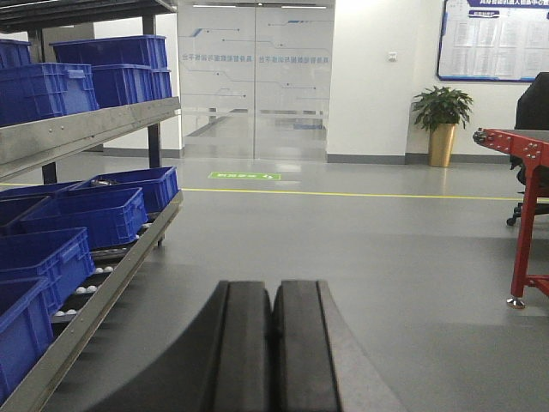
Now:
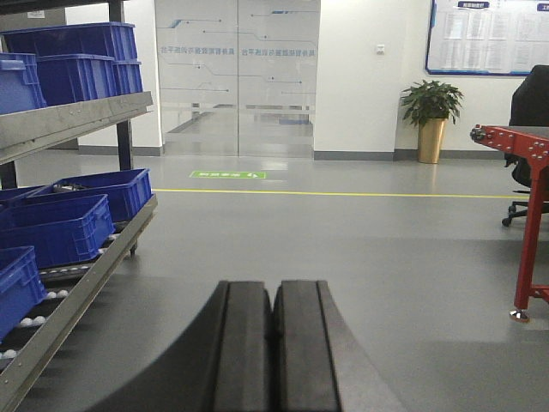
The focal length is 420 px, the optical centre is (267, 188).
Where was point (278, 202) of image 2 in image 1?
[292, 202]
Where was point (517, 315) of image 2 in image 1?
[513, 302]
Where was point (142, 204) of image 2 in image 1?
[170, 198]
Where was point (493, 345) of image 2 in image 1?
[490, 328]
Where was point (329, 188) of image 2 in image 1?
[342, 189]
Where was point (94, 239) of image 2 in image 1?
[132, 225]
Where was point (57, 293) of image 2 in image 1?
[103, 269]
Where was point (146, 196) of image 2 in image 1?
[173, 191]
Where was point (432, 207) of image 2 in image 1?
[440, 207]
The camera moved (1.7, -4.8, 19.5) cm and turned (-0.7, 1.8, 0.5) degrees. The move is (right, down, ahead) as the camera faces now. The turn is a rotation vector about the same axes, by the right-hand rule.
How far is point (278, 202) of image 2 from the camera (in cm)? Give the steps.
Same point in image 1: (292, 202)
Lens distortion: small
Corrected for the turn = (292, 202) rotated by (0.7, -1.8, -0.5) degrees = (279, 197)
Parallax in y = 197 - 202 = -5 px, too small to triangulate
Estimated depth: about 333.7 cm
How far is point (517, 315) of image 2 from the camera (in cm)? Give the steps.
Same point in image 1: (513, 302)
Lens distortion: small
Corrected for the turn = (513, 302) rotated by (0.7, -1.8, -0.5) degrees = (496, 293)
Parallax in y = 293 - 315 = -22 px
Pixels from centre = 293 - 188 = 105 px
Depth = (focal length * move down - pixels from centre * move ahead) / parallax = (420 * (-4.8) - 105 * 19.5) / (-22) = (-2016 - 2047.5) / (-22) = -4063.5 / (-22) = 184.7 cm
